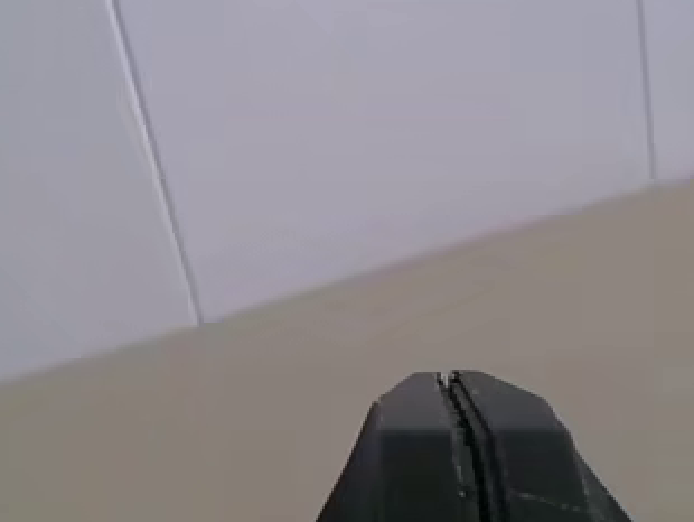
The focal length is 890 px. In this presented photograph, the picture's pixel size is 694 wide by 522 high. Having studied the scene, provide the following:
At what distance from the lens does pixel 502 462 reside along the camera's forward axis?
0.07m

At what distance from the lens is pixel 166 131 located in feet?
1.88

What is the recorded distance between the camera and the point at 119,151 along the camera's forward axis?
1.854 ft

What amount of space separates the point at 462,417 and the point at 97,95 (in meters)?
0.52

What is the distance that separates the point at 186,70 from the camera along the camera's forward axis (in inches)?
22.36

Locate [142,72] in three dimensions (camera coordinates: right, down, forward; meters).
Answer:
(-0.128, -0.117, 0.560)

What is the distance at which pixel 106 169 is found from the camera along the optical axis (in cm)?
56.5

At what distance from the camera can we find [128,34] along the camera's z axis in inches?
21.76

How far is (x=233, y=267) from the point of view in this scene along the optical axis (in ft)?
1.98

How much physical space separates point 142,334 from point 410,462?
542 millimetres

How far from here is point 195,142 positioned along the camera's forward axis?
0.58 metres

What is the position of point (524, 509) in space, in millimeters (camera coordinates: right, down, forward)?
(14, 19, 66)

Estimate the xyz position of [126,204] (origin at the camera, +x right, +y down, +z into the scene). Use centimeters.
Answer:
(-14.3, -3.6, 57.3)

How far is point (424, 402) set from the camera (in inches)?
3.17
